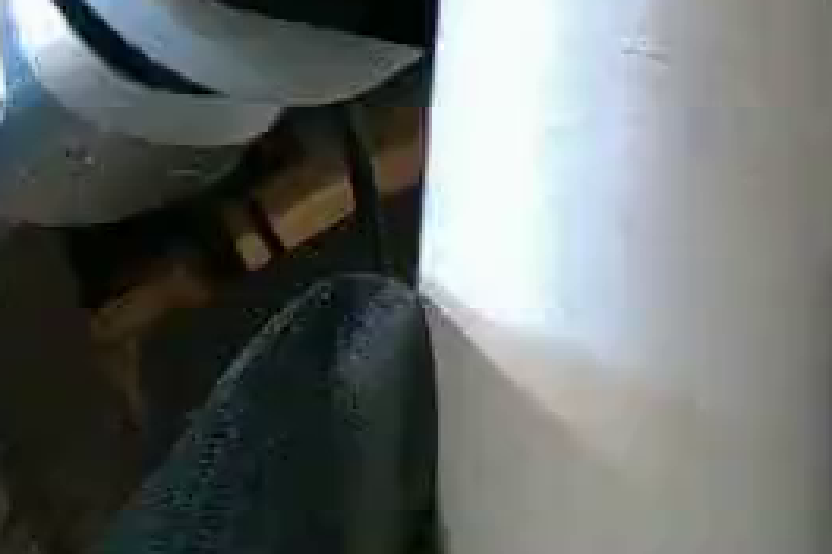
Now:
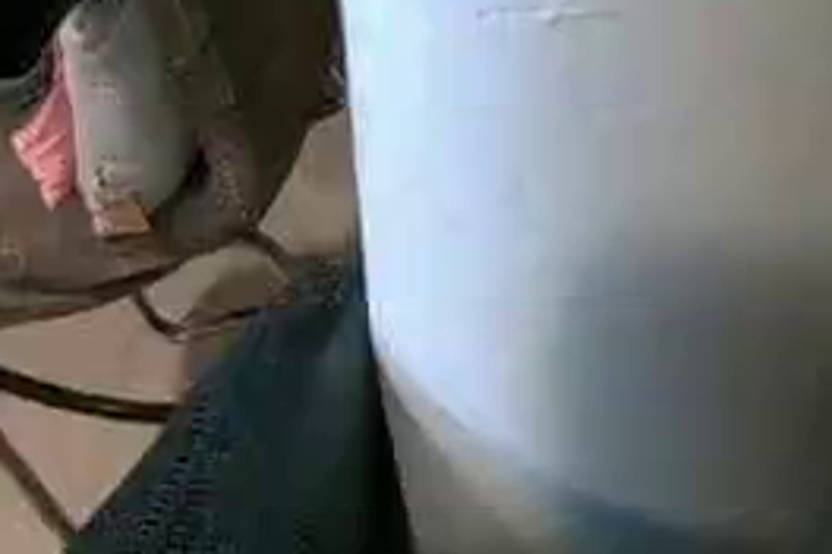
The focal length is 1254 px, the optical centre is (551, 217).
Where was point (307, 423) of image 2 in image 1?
on the gripper
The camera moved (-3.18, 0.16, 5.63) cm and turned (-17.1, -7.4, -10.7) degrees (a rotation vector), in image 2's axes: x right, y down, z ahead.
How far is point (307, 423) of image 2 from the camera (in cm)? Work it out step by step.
Same point in image 1: it moves with the camera, so can't triangulate
Depth ≈ 8.0 cm
